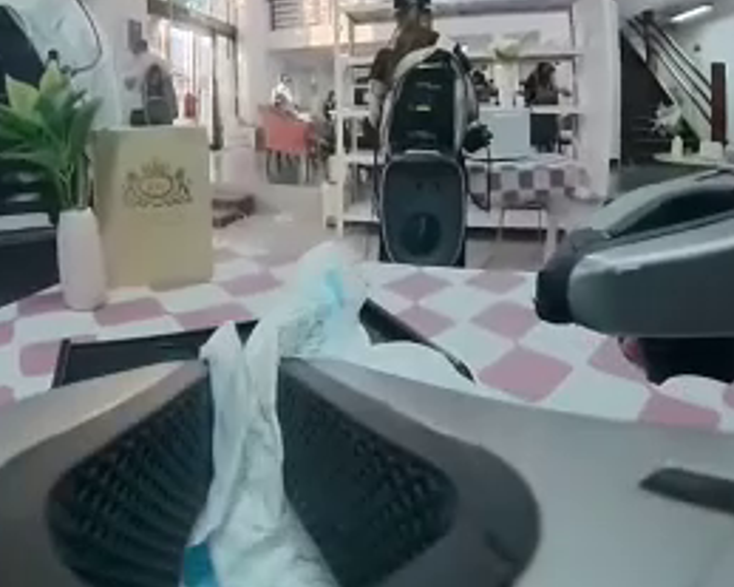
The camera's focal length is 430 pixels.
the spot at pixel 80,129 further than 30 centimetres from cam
yes
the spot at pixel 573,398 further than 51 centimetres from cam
no
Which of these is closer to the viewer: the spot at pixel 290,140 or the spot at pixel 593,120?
the spot at pixel 593,120
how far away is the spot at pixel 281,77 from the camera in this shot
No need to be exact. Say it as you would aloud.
three hundred ninety-three centimetres
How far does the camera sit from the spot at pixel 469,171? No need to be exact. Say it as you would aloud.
two hundred five centimetres
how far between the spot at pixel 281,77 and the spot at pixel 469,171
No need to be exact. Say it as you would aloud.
two hundred eighty-one centimetres
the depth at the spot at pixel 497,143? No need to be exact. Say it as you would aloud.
two hundred three centimetres
